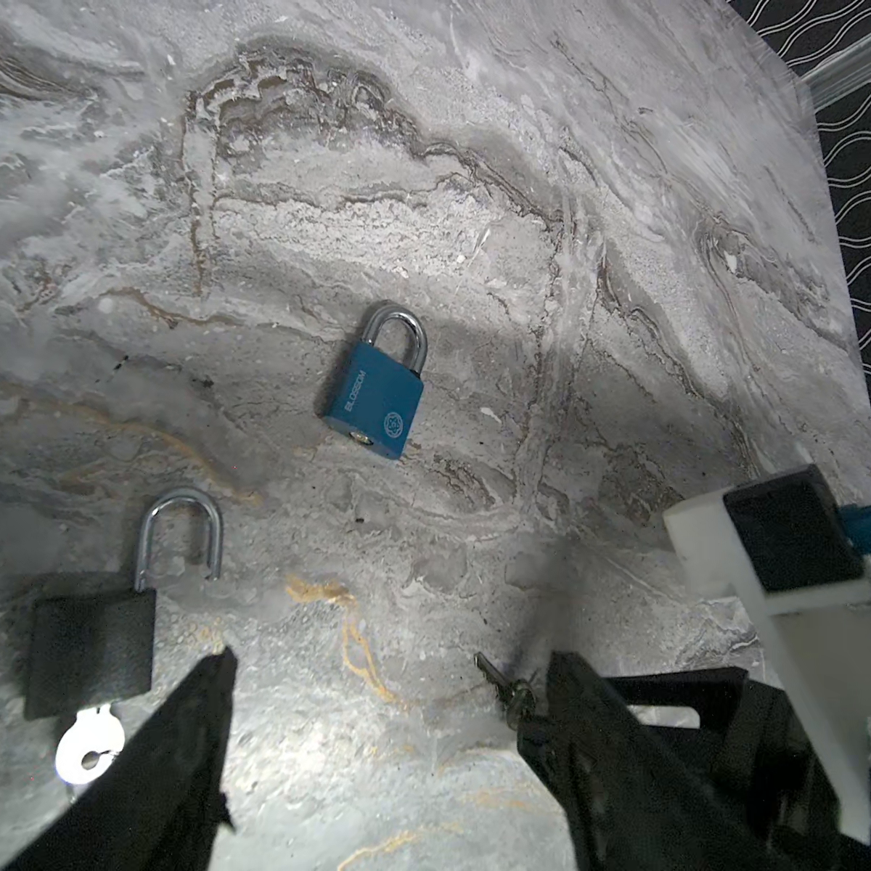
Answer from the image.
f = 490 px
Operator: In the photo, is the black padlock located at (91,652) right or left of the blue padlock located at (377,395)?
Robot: left
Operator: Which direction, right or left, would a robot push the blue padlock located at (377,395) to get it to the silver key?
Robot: left
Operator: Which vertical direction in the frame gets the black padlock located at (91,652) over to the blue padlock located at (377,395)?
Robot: up
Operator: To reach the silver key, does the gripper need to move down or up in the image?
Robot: down
